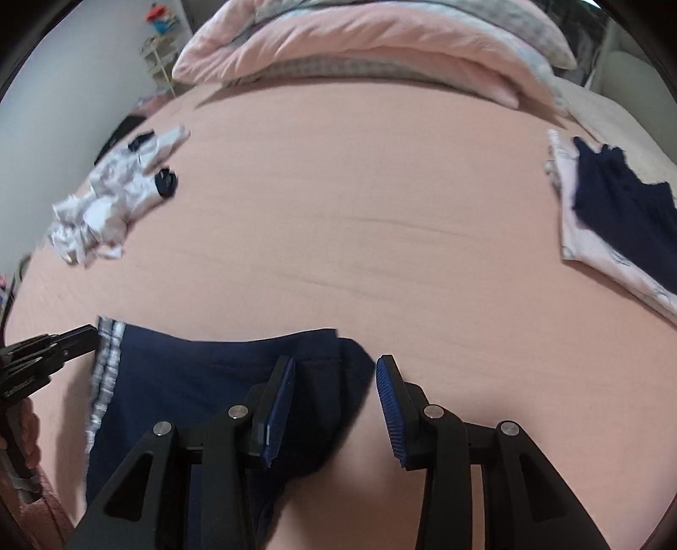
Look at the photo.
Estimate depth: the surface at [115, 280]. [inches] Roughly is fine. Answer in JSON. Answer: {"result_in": 8}
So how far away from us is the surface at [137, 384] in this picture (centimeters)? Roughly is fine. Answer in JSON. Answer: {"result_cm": 14}
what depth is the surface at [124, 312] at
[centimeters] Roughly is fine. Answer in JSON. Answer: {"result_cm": 19}
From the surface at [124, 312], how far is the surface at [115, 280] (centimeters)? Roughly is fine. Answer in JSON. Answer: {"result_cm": 6}
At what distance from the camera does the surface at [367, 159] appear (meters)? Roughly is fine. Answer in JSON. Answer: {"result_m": 0.24}
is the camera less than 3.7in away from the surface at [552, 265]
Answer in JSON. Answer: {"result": false}
